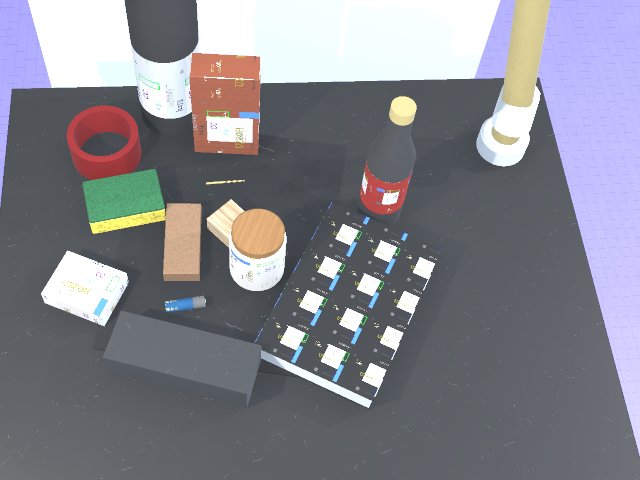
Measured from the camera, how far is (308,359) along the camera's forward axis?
112.1 centimetres

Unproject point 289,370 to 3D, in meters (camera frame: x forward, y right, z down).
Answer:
(1.144, -0.038, 0.161)

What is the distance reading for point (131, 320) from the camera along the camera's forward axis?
3.657ft

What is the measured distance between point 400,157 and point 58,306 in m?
0.466

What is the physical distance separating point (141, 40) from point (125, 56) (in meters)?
0.544

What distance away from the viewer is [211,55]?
1.180 m

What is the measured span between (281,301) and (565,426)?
1.257 ft

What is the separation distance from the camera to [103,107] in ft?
4.176

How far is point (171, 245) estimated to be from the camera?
120.1 centimetres

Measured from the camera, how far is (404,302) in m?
1.170

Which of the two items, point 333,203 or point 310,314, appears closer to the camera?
point 310,314

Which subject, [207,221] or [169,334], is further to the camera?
[207,221]

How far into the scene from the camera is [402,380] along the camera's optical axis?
1155mm

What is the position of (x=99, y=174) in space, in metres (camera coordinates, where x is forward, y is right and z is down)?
(1.253, -0.299, -0.089)

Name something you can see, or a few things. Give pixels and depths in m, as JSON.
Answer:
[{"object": "bottle", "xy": [389, 165], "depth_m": 1.138}, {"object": "book", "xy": [347, 304], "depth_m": 1.163}]

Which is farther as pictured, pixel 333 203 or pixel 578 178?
pixel 578 178

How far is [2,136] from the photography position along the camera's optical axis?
219.0 centimetres

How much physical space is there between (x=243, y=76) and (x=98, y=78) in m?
0.642
